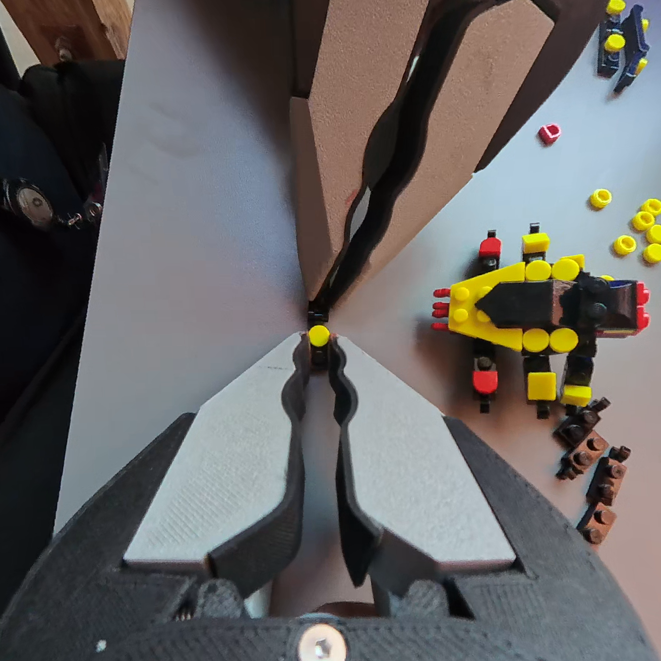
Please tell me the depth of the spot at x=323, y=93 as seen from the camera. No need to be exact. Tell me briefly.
The depth of the spot at x=323, y=93 is 5 inches.

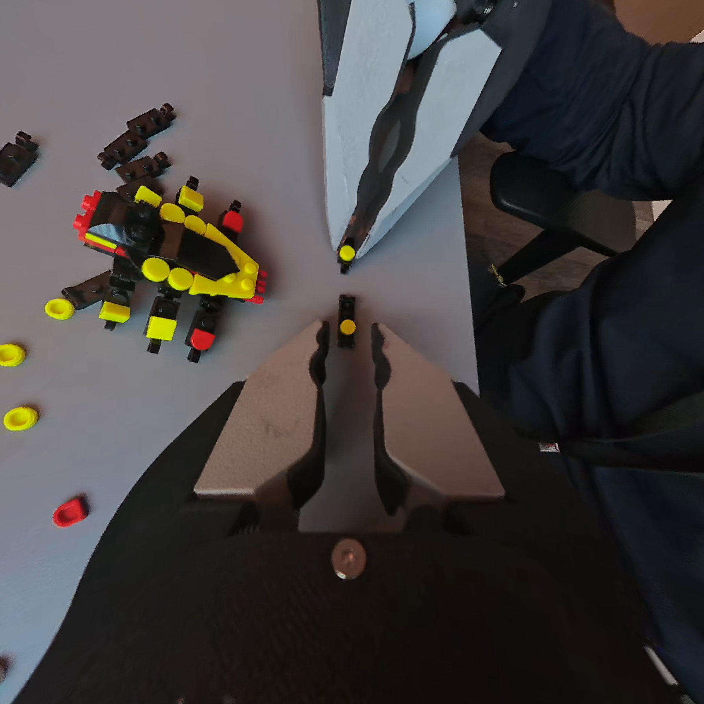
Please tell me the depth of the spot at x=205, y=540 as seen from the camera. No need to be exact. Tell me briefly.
The depth of the spot at x=205, y=540 is 2 inches.

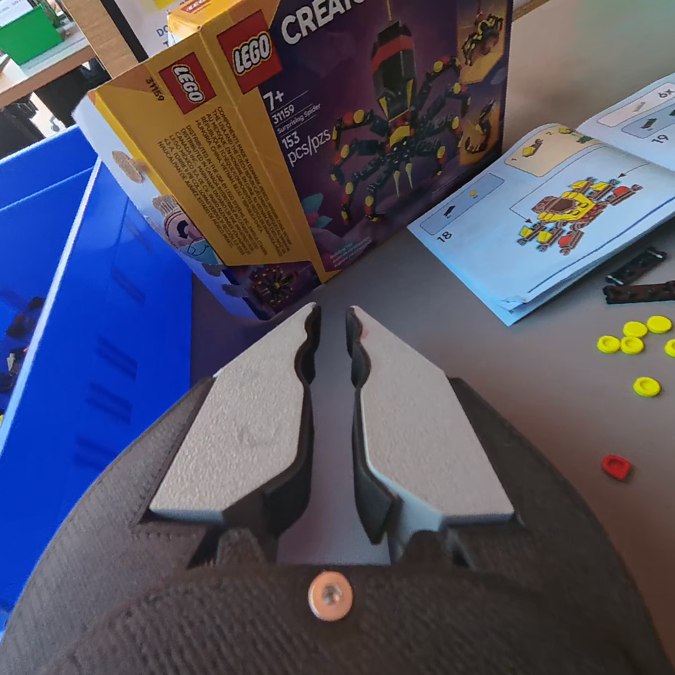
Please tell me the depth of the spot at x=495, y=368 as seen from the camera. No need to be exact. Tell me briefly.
The depth of the spot at x=495, y=368 is 7 inches.

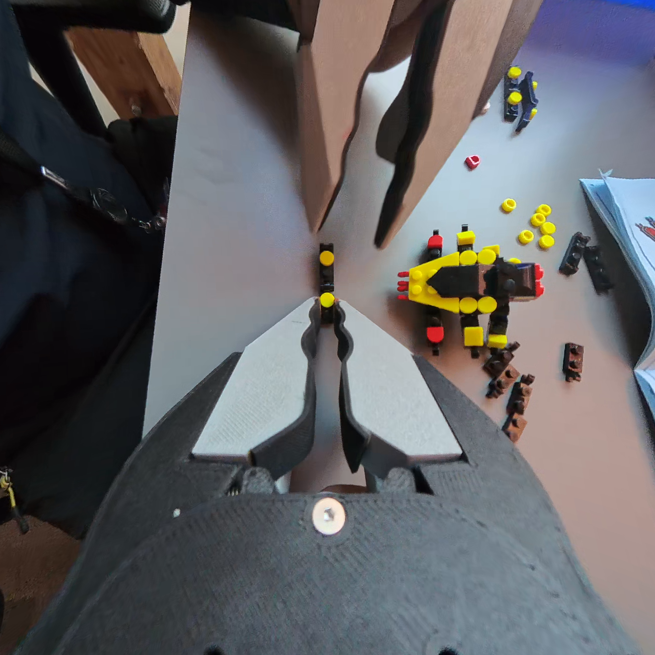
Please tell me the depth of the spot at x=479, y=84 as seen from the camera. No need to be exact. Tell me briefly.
The depth of the spot at x=479, y=84 is 4 inches.

